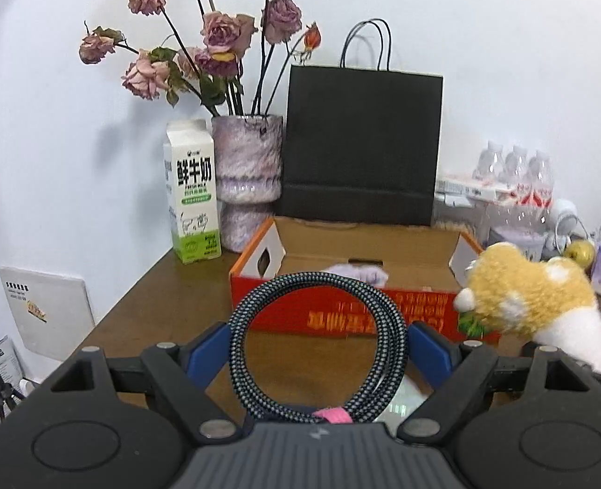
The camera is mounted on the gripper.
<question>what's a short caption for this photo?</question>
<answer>gripper holding a coiled cord over a cluttered table</answer>
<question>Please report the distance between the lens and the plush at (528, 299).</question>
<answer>18.2 cm</answer>
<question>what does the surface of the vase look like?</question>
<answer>mottled, marble-like pinkish grey</answer>
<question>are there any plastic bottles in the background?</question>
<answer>yes, on the right</answer>
